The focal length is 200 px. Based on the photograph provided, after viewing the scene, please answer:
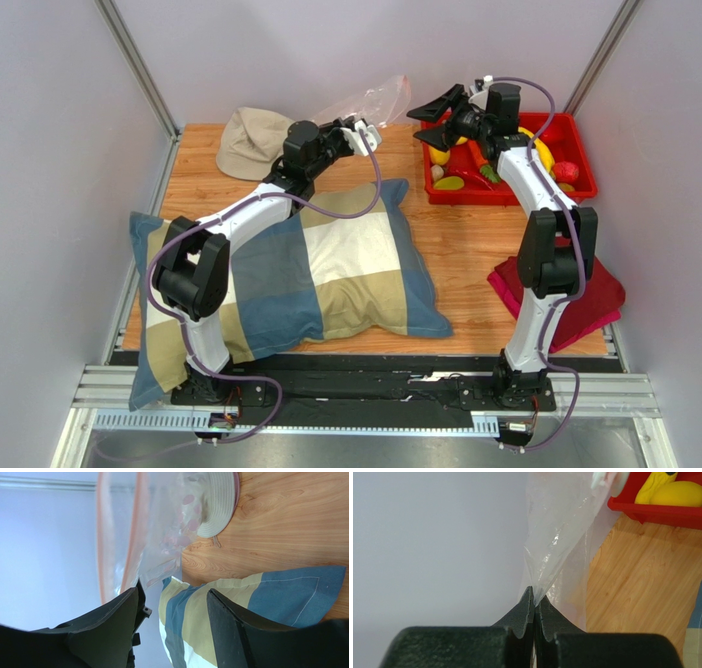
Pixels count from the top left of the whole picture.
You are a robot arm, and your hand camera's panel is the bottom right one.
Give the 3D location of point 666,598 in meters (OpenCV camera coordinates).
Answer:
(0.239, 0.049, 0.321)

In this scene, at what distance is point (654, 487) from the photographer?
37.9cm

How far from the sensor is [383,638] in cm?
38.0

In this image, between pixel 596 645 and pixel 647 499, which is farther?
pixel 647 499

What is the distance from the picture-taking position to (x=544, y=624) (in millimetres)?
82

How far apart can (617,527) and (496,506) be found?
0.301 metres

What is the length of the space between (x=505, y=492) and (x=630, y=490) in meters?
0.279

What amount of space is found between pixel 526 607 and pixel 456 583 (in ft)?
1.060

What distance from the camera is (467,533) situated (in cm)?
37.3

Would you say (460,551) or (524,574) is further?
(524,574)

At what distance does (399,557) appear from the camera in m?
0.348

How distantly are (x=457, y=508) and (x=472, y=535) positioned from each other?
0.178 feet

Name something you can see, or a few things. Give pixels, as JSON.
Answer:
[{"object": "bag", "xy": [562, 521]}]

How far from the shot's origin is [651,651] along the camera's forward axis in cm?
3.1

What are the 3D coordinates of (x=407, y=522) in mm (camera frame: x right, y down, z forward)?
(-202, -81, 335)

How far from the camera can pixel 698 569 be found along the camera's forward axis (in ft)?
0.989

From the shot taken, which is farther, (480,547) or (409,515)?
(480,547)

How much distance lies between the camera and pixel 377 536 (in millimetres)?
328
